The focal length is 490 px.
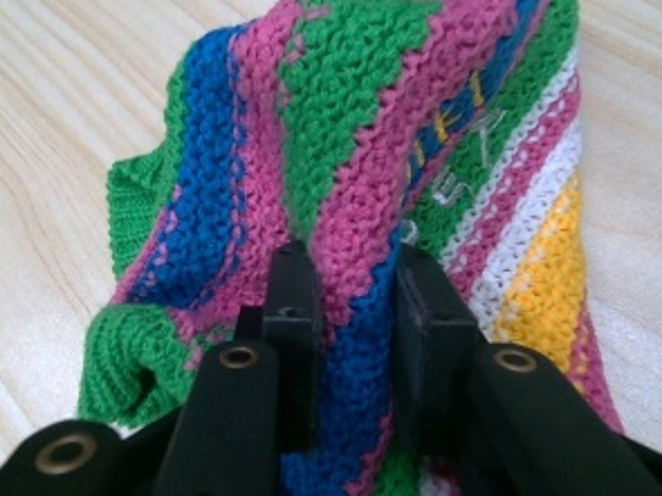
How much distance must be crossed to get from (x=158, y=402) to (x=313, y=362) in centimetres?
4.4

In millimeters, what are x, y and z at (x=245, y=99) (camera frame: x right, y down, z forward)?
(-17, -29, 93)

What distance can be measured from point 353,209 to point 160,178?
50 millimetres

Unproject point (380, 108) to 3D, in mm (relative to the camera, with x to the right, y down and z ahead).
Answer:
(8, -24, 83)

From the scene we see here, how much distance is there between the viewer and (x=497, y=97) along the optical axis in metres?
0.097

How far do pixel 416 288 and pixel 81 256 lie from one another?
10.0cm

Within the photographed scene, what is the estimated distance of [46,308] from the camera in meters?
0.130

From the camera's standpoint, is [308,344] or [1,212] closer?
[308,344]

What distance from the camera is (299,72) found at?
86 mm

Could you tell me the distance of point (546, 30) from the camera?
9.8 centimetres

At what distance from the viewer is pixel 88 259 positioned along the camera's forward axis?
13.3 cm

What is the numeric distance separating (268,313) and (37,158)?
118 mm

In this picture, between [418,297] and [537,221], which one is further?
[537,221]

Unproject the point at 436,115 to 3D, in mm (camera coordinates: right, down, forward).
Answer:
(19, -24, 88)

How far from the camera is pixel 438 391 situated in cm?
7.1

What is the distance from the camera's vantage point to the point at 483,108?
0.314ft

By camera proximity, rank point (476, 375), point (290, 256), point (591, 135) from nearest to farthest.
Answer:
1. point (476, 375)
2. point (290, 256)
3. point (591, 135)

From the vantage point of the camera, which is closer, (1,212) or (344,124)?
(344,124)

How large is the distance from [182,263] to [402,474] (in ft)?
0.186

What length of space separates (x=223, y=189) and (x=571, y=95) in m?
0.072

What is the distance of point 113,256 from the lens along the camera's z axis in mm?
130

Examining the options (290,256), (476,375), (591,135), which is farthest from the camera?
(591,135)

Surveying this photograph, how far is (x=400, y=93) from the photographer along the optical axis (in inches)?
3.25
